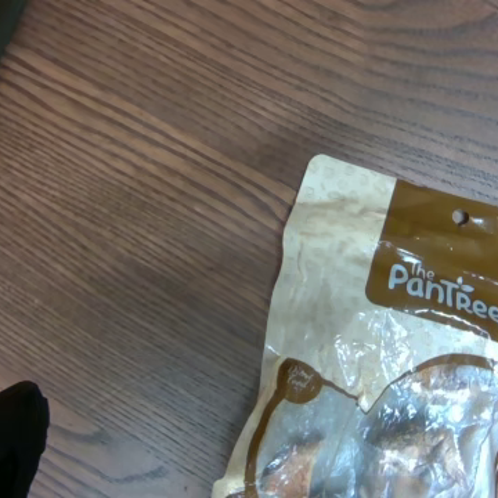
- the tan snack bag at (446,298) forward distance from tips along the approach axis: 0.098 m
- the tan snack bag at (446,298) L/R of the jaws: right
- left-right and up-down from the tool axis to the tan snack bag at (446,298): right by 0.075 m and down by 0.034 m
